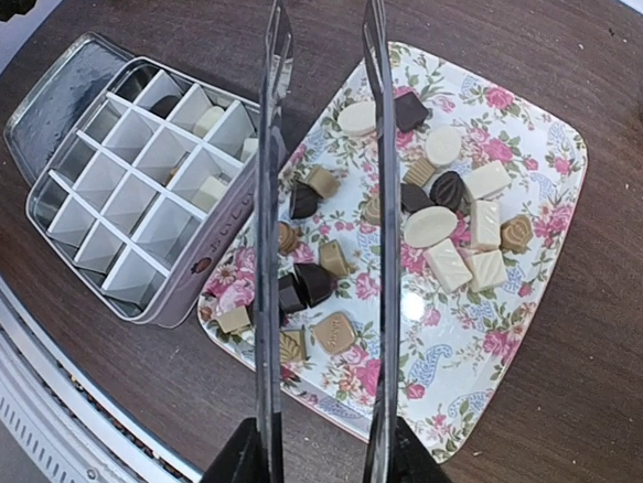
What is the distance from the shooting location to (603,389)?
22.5 cm

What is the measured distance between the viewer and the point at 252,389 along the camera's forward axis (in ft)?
0.855

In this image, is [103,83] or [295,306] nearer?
[295,306]

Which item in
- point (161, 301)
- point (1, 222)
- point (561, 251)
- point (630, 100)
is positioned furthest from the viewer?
point (1, 222)

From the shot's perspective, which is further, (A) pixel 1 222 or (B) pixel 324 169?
(A) pixel 1 222

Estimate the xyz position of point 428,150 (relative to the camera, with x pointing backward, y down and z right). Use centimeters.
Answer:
(-27.1, -6.9, 8.1)

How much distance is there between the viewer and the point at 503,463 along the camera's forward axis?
22.3 cm

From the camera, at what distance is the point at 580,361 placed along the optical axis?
235 mm

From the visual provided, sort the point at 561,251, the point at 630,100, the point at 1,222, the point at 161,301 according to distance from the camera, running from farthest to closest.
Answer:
the point at 1,222 → the point at 630,100 → the point at 561,251 → the point at 161,301

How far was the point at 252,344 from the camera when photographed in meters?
0.263

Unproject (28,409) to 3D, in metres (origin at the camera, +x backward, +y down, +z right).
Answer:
(-0.268, 0.170, -0.292)

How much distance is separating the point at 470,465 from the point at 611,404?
0.426 feet

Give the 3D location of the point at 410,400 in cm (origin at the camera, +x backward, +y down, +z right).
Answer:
(-24.1, 11.1, 6.2)

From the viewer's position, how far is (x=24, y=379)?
0.277 meters

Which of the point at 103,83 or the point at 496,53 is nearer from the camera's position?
the point at 496,53

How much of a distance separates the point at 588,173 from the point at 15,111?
2.193 ft

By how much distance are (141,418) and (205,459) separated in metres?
0.064

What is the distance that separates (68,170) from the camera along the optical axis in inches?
11.52

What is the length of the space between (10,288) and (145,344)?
0.655 ft

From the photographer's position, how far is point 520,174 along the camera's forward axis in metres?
0.274

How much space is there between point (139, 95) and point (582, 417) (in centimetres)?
45.6

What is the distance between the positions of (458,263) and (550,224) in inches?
3.62

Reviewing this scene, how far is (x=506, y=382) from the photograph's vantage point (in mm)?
240
